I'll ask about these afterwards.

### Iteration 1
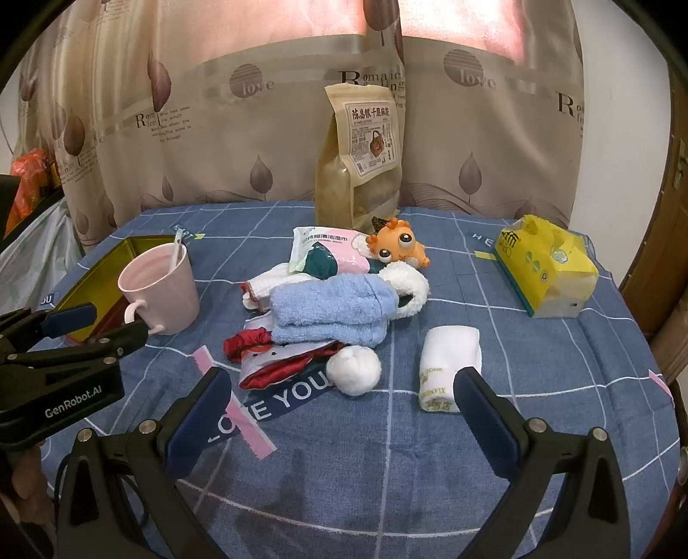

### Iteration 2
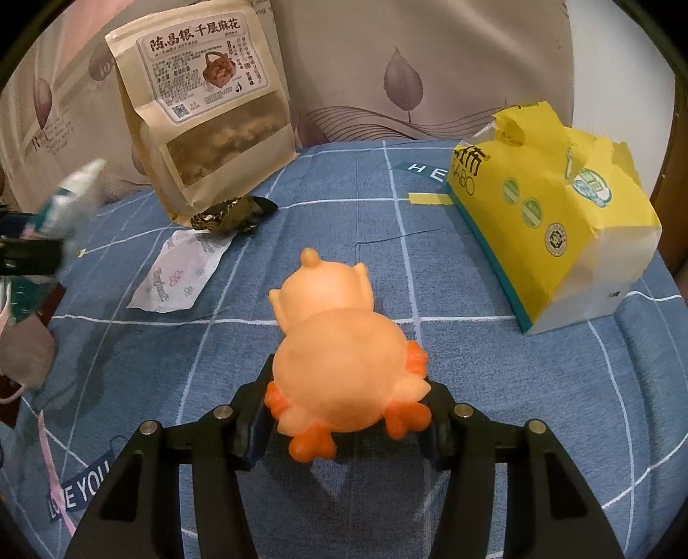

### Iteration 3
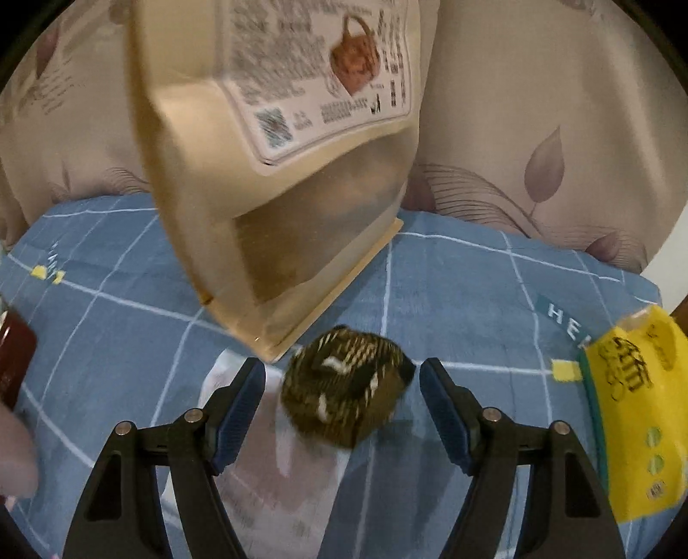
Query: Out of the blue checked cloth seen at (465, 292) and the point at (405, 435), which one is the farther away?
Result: the blue checked cloth seen at (465, 292)
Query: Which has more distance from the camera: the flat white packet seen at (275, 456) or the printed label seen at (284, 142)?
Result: the flat white packet
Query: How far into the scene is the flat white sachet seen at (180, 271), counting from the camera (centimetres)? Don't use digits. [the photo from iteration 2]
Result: eighteen centimetres
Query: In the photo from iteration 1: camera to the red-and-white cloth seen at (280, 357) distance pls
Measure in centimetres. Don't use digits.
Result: twenty-one centimetres
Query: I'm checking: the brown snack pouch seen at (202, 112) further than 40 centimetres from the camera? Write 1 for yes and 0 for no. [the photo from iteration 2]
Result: 0
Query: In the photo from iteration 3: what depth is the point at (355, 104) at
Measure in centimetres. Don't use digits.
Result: eleven centimetres
